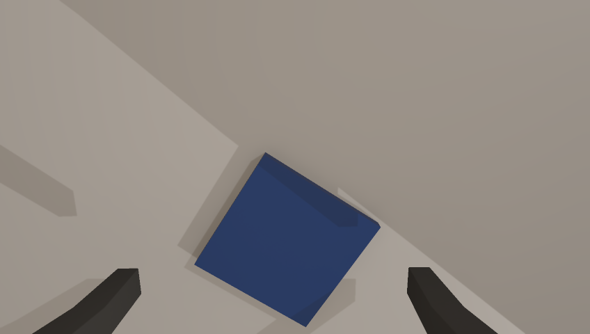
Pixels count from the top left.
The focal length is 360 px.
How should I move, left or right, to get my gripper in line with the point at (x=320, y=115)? Going by the photo, right.
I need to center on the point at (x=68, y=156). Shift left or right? I'd say left.
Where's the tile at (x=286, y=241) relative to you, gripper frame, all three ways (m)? 0.004 meters right, 0.008 meters up and 0.014 meters forward, relative to the hand.
